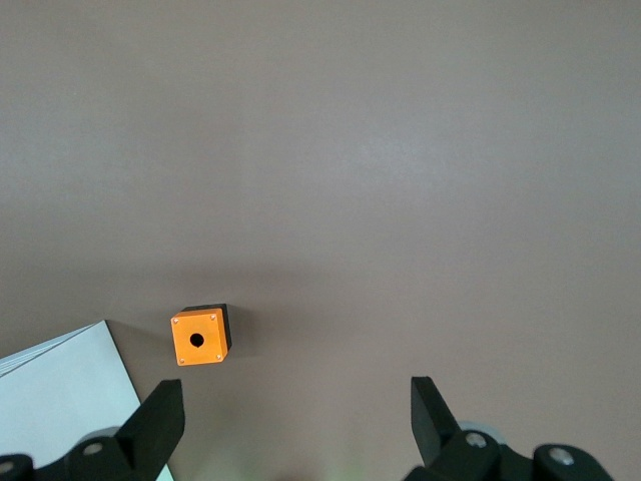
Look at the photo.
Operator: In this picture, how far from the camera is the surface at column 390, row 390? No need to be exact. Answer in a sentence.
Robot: It's roughly 67cm from the lens.
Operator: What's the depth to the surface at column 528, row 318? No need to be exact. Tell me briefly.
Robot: 65cm or so.
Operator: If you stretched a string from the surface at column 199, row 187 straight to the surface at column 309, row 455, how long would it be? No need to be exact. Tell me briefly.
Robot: Approximately 50cm.
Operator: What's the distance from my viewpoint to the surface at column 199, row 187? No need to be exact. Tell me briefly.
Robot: 63cm or so.
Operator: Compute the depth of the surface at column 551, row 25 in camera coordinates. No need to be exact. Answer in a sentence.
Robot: It's roughly 60cm from the lens.
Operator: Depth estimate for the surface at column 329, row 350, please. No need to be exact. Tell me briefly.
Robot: About 66cm.
